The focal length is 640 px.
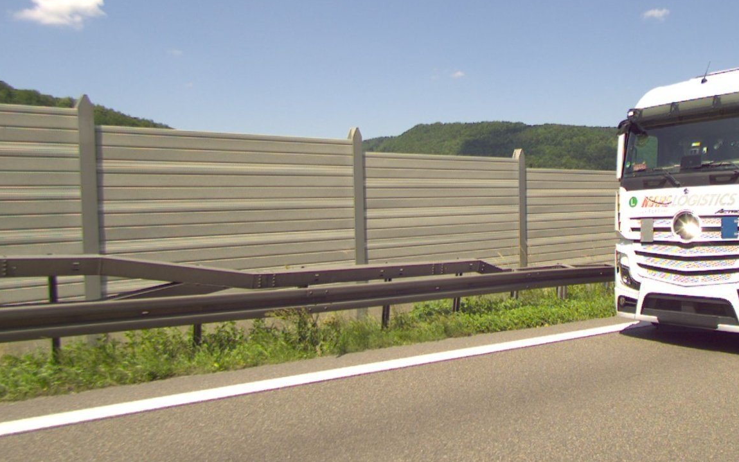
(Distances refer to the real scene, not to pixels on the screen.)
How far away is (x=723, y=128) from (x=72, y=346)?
30.3 ft

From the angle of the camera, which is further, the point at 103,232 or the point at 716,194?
the point at 103,232

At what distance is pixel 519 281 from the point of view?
10076 mm

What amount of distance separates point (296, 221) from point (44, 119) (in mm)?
3565

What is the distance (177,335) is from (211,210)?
2100 mm

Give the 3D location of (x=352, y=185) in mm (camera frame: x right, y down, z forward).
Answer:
(-258, -725, 10605)

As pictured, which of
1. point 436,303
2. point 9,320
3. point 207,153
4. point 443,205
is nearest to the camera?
point 9,320

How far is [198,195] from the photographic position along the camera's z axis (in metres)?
9.24

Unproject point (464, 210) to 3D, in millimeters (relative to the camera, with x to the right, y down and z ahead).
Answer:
(1811, -370, 11981)

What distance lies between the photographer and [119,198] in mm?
8669

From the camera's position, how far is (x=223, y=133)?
9404mm

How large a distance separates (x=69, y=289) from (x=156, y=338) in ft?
5.71

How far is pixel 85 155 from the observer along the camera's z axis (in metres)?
8.42

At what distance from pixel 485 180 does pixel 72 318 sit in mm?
7877

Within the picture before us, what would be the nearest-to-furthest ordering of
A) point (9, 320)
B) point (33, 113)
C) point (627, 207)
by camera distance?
point (9, 320), point (33, 113), point (627, 207)

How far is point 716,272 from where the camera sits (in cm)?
755

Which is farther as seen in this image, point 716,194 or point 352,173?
point 352,173

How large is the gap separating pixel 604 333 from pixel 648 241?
1385mm

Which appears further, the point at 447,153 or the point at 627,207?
the point at 447,153

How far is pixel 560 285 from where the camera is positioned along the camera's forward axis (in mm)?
11713

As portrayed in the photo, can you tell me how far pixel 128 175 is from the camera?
28.7 ft

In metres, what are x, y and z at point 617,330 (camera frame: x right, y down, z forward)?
(3.59, 1.39, 8.90)

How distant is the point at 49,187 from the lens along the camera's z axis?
27.0 ft
